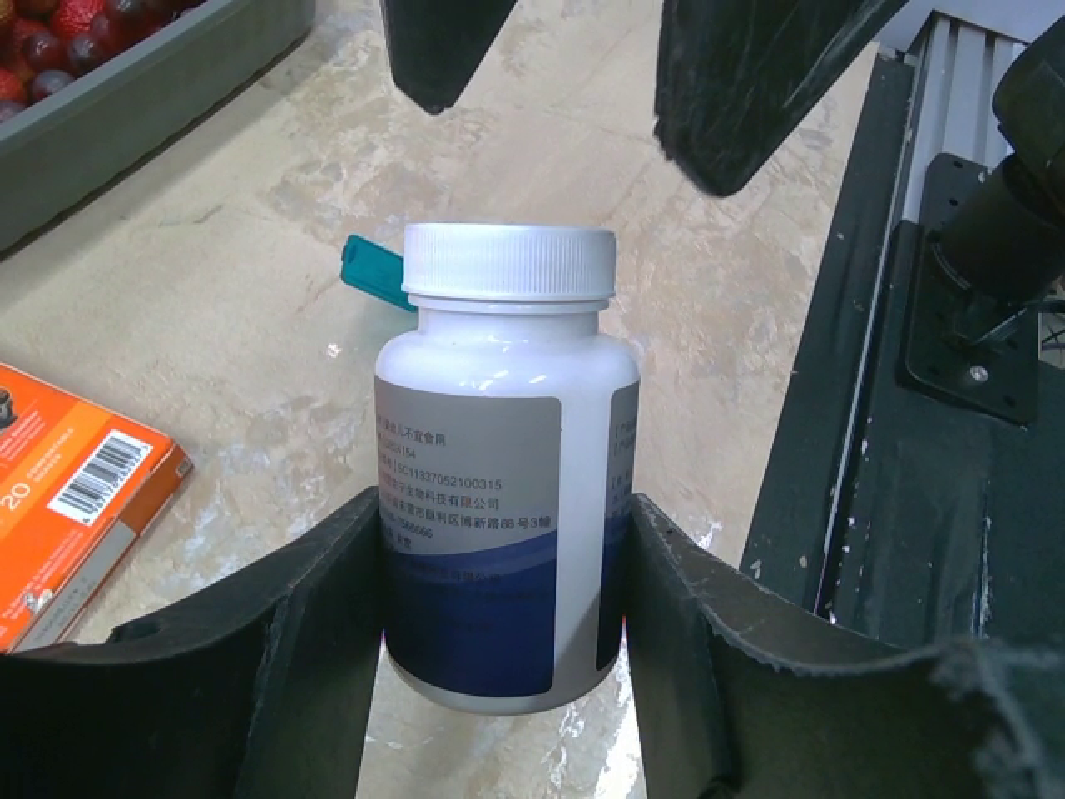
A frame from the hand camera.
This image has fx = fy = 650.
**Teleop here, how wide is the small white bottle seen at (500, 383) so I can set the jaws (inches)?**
The small white bottle seen at (500, 383): about 1.8 inches.

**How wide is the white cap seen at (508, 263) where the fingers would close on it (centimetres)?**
1.2 centimetres

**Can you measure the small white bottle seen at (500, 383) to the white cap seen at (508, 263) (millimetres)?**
Looks like 19 millimetres.

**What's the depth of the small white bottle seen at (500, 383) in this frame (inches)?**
Roughly 4.0 inches.

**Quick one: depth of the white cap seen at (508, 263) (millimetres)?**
Approximately 103 millimetres.

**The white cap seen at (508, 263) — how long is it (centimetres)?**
I make the white cap seen at (508, 263) about 3.7 centimetres.

